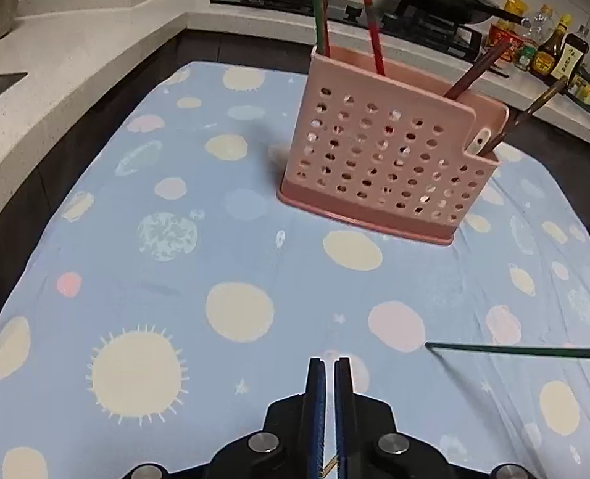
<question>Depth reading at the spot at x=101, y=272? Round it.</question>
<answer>0.26 m.</answer>
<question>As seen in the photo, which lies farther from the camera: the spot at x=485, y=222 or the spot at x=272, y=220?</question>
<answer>The spot at x=485, y=222.</answer>
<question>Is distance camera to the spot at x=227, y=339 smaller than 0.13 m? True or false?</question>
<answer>False.</answer>
